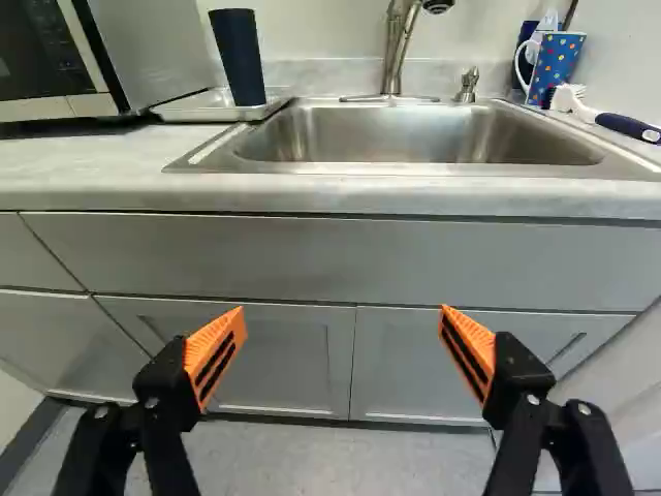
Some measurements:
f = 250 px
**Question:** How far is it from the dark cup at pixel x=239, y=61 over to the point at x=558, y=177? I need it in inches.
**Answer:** Best guess: 22.3in.

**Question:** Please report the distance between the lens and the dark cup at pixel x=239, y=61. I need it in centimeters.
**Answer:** Approximately 47.7cm.

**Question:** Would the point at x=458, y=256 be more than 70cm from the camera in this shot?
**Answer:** No

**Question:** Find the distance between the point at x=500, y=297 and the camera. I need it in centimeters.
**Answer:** I'd say 36.2cm.

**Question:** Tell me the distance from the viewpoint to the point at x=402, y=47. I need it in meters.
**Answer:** The camera is 0.619m from the point at x=402, y=47.

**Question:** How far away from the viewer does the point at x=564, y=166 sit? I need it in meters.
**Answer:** It's about 0.289m away.

